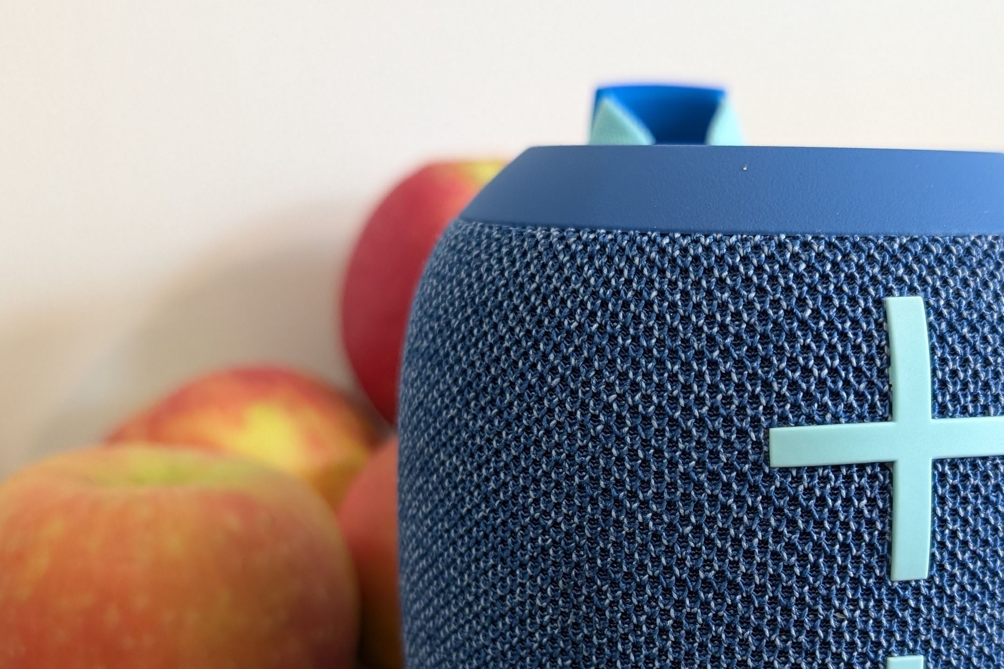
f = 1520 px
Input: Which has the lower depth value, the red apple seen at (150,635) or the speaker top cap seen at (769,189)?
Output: The speaker top cap
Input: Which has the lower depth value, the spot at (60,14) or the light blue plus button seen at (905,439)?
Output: The light blue plus button seen at (905,439)
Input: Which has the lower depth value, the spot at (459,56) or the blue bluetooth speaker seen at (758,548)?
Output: The blue bluetooth speaker seen at (758,548)
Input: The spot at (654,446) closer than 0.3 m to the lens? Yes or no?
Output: Yes
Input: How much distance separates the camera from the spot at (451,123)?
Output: 34.1 cm
